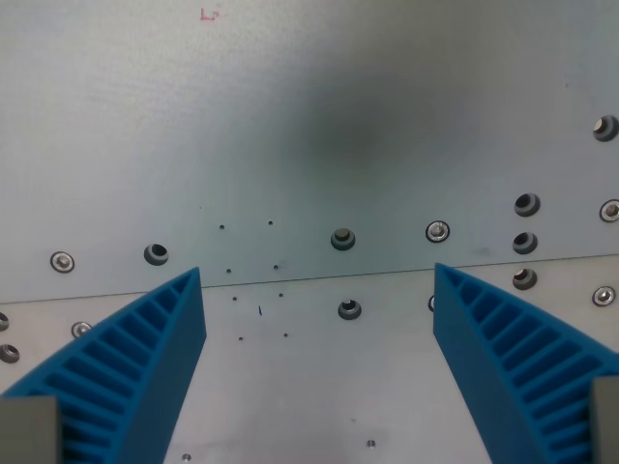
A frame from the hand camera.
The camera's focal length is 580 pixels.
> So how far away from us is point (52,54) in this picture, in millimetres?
450 mm
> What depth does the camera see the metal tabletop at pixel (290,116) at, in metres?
0.473 m
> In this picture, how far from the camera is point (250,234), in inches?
20.5 in
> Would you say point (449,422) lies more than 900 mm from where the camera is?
no
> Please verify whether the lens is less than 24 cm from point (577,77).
no
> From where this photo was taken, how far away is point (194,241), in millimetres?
522 mm
